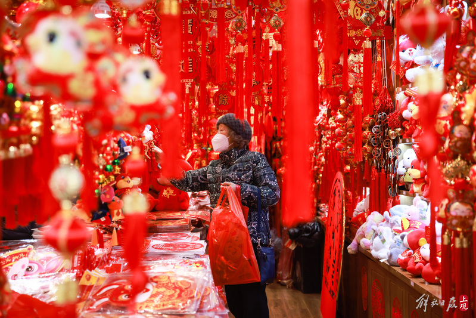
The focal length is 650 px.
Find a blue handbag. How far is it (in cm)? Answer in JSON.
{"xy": [266, 251], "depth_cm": 427.4}
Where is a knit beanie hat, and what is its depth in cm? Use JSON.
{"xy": [236, 125], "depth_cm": 442.6}
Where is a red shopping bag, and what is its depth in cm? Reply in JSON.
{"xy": [230, 243], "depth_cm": 399.8}
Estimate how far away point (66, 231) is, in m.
2.133
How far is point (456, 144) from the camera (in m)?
2.604
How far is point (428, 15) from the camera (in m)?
2.300
